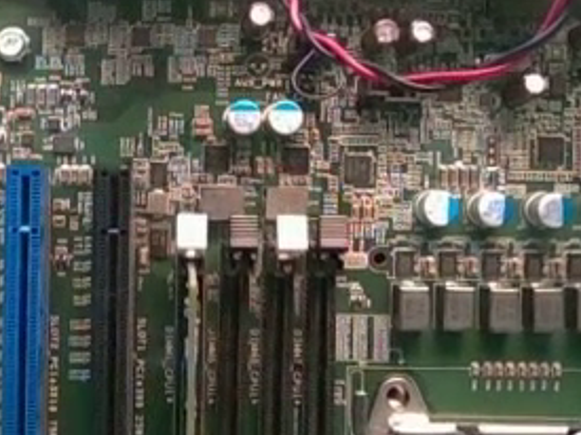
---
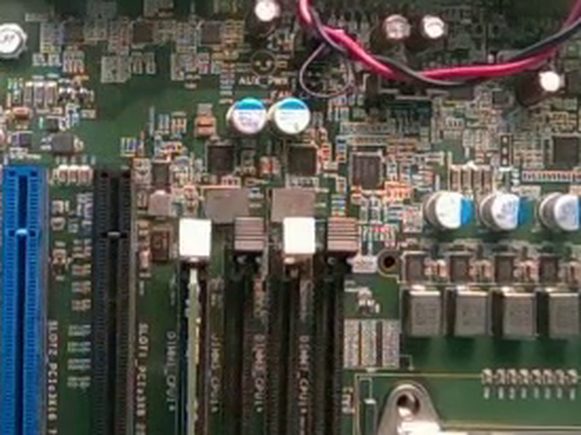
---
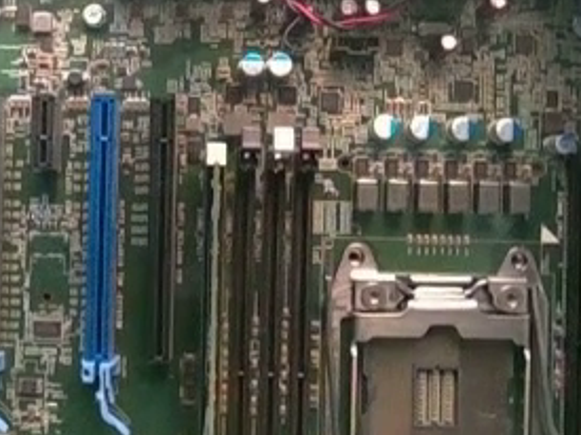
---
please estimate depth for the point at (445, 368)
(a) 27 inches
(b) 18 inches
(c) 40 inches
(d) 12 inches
d
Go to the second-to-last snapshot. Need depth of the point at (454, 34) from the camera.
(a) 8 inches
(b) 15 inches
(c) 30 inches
a
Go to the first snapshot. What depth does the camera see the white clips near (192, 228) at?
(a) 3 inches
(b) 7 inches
b
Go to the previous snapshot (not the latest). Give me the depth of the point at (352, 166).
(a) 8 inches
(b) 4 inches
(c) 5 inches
a
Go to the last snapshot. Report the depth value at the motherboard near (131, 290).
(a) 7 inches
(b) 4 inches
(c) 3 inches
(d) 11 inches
d
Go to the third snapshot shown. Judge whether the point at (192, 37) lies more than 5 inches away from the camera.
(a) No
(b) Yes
b
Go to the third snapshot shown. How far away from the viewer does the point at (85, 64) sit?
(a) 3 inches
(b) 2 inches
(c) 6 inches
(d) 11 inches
d
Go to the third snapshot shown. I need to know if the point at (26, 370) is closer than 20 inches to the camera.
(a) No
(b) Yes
b
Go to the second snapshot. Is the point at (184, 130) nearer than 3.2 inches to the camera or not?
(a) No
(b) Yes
a
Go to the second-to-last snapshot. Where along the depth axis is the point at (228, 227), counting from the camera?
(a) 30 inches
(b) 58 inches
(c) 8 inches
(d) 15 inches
c
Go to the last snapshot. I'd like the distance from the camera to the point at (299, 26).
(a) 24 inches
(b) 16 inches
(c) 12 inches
c
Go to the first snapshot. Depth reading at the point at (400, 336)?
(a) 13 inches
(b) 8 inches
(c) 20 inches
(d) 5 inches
b
